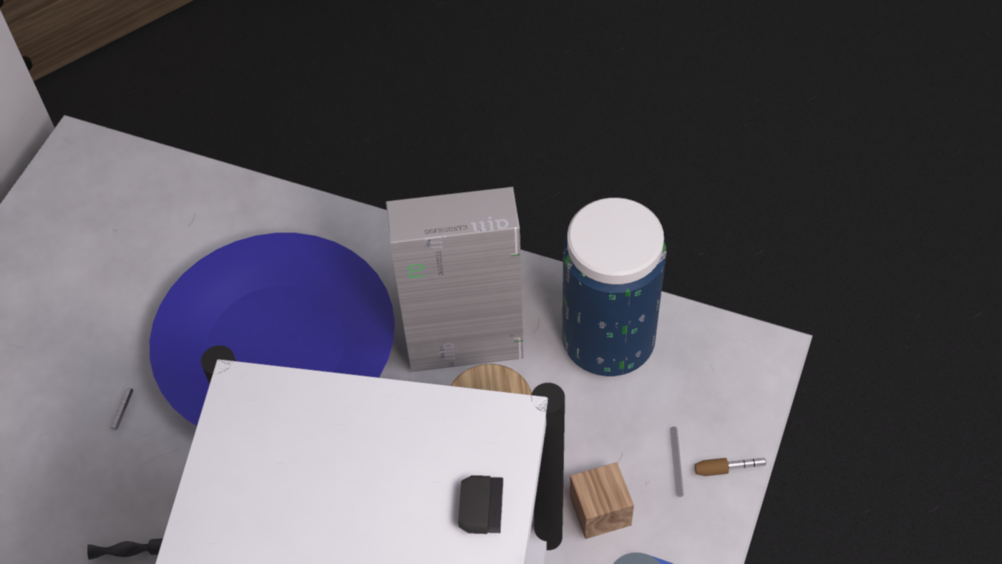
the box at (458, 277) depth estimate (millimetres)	1013
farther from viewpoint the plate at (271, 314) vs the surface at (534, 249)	surface at (534, 249)
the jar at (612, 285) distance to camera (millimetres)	1002
